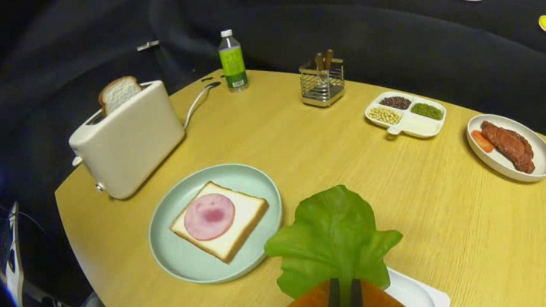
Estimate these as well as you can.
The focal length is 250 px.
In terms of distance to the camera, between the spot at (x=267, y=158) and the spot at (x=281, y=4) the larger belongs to the spot at (x=281, y=4).
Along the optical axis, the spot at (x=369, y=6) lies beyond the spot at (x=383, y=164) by 130 mm.
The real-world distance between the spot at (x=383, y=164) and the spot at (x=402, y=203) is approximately 94 mm.
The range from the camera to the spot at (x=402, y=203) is 313 mm.
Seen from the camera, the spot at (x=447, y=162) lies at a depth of 354 mm.
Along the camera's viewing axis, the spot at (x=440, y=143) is 398 mm out.
